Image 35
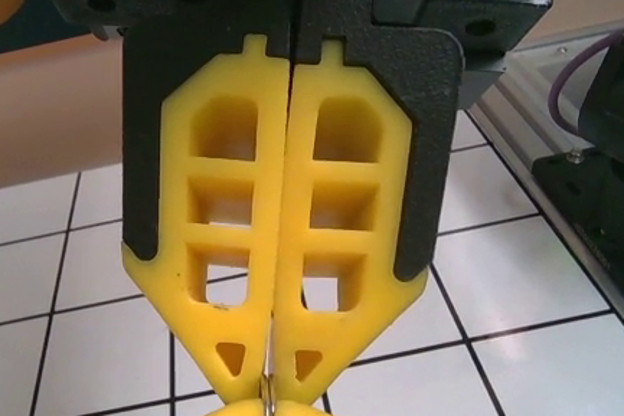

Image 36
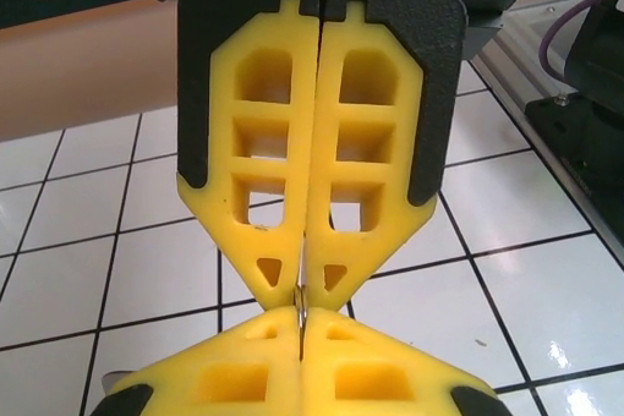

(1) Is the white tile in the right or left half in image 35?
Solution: right
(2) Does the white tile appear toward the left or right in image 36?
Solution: right
